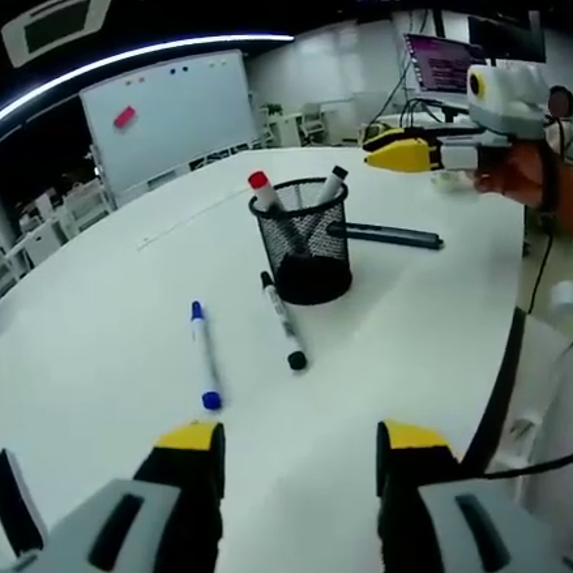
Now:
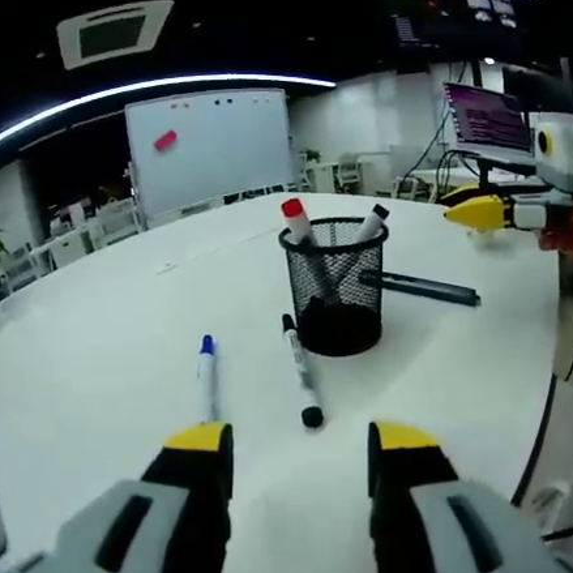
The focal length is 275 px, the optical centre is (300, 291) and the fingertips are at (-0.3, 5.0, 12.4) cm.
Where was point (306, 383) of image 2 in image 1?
[289, 331]
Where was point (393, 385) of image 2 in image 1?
[367, 328]
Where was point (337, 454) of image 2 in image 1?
[323, 391]
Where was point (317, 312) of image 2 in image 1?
[291, 267]
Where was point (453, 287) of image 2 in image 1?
[417, 233]
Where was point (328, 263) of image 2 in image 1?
[295, 224]
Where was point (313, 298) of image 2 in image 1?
[286, 255]
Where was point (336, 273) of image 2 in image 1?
[303, 233]
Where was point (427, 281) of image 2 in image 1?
[392, 228]
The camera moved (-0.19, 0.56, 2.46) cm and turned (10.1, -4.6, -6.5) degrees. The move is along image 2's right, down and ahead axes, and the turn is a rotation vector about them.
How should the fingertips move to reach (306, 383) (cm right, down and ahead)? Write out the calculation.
In image 1: (289, 331)
Lens distortion: small
With the camera's turn undone = (289, 331) rotated by (-10.1, 4.6, 6.5) degrees = (304, 382)
Shift in x = 304 - 306 = -2 px, too small to triangulate
Depth ~ 18.6 cm
Right of the camera ~ 0.4 cm
Down from the camera ~ 6.4 cm
Offset = (right, down, depth) - fingertips = (0.4, 6.4, 18.6) - (-0.3, 5.0, 12.4) = (0.7, 1.4, 6.2) cm
If I closed now, would that point be between the fingertips? no
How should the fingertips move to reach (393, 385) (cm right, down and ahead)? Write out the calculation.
In image 1: (367, 328)
Lens distortion: small
With the camera's turn undone = (367, 328) rotated by (-10.1, 4.6, 6.5) degrees = (387, 390)
Shift in x = 387 - 393 = -6 px, too small to triangulate
Depth ~ 18.7 cm
Right of the camera ~ 6.9 cm
Down from the camera ~ 7.0 cm
Offset = (right, down, depth) - fingertips = (6.9, 7.0, 18.7) - (-0.3, 5.0, 12.4) = (7.2, 2.0, 6.3) cm
If I closed now, would that point be between the fingertips? no
